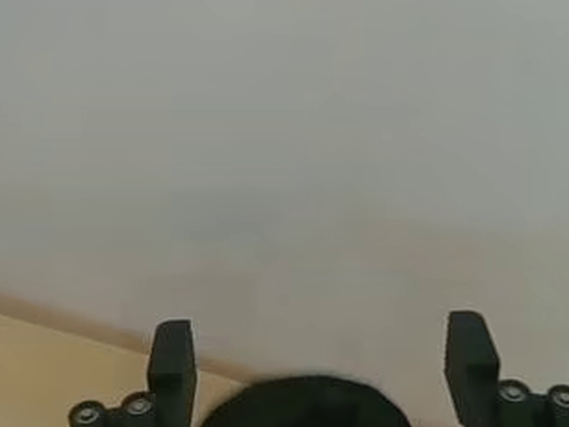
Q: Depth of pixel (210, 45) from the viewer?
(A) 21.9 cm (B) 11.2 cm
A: (A)
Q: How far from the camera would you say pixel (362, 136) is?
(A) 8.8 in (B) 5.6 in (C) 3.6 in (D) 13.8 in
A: (A)
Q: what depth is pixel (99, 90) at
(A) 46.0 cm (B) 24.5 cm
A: (B)
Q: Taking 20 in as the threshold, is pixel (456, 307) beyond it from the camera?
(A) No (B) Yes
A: (A)
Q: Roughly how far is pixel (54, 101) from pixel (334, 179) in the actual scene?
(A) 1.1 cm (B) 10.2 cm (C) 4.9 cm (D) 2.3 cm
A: (B)
